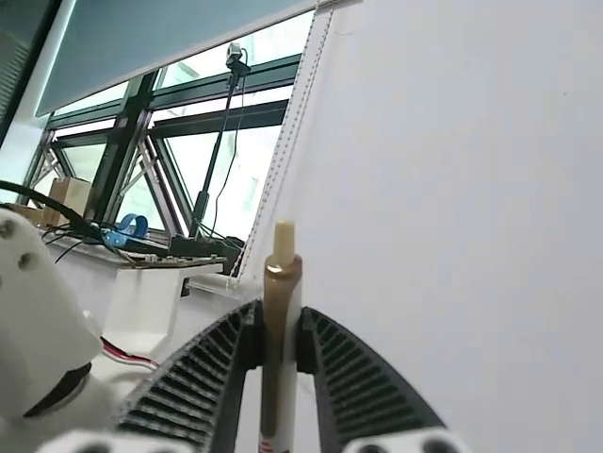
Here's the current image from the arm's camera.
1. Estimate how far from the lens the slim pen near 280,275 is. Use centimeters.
roughly 11.3 cm
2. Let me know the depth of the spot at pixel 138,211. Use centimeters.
roughly 129.0 cm
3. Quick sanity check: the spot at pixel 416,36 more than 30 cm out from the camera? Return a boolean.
true
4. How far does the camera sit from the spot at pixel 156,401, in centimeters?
roughly 8.4 cm
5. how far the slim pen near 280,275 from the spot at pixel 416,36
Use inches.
roughly 22.6 in
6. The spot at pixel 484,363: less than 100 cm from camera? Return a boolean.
true
